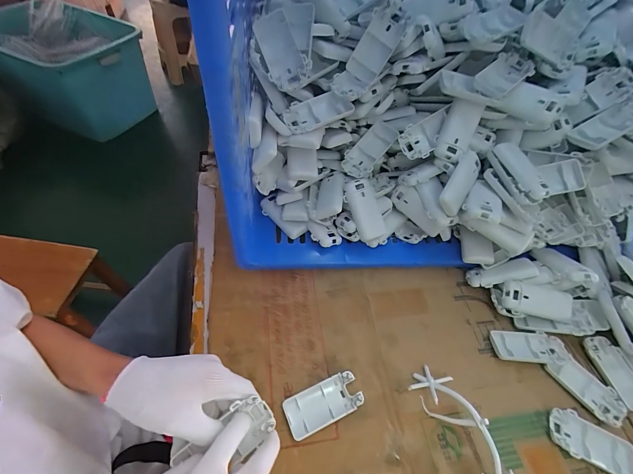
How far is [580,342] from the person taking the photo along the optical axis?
0.442m

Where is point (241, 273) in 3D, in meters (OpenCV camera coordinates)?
(-0.121, 0.059, 0.482)

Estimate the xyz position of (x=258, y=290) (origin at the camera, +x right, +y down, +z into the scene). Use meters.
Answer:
(-0.089, 0.082, 0.466)

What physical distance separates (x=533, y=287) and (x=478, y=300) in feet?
0.251

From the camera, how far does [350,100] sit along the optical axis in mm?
423

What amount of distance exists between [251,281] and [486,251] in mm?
369

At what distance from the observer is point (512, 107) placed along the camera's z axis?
0.406m

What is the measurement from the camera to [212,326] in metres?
0.433

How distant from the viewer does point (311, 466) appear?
1.125 feet

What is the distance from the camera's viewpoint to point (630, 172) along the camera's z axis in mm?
435

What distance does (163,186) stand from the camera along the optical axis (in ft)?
6.034

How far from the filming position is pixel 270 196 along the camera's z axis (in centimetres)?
51.0

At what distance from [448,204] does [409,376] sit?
0.241 m

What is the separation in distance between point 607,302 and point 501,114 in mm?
312

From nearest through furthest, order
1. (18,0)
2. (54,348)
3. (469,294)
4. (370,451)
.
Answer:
(54,348)
(370,451)
(469,294)
(18,0)

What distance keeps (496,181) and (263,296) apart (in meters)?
0.377

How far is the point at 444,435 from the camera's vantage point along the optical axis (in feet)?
1.196

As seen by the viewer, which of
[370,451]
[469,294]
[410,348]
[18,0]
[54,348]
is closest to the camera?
[54,348]

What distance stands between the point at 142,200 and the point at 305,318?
181.8cm

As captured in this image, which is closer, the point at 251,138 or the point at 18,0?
the point at 251,138

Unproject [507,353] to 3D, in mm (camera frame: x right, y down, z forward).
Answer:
(263, 161, 413)

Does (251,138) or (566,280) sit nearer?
(251,138)

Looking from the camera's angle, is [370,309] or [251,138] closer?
[251,138]
